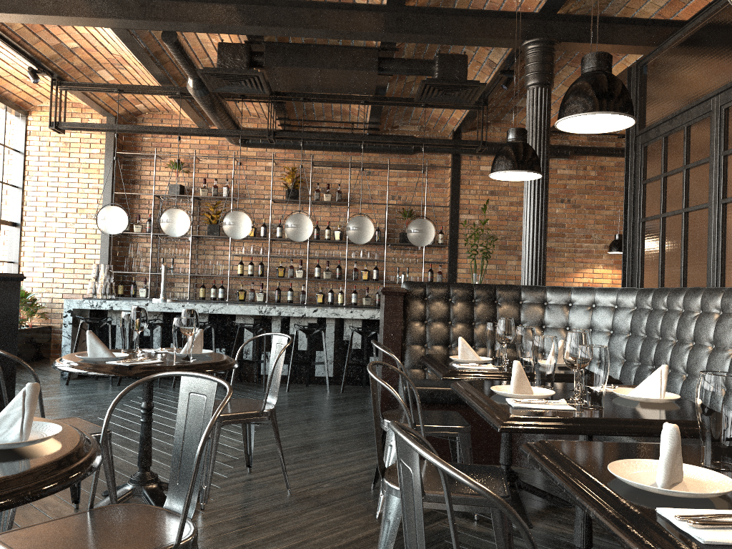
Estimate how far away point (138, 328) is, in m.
3.204
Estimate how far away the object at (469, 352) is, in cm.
344.9
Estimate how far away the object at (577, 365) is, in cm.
227.1
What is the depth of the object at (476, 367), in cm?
319.0
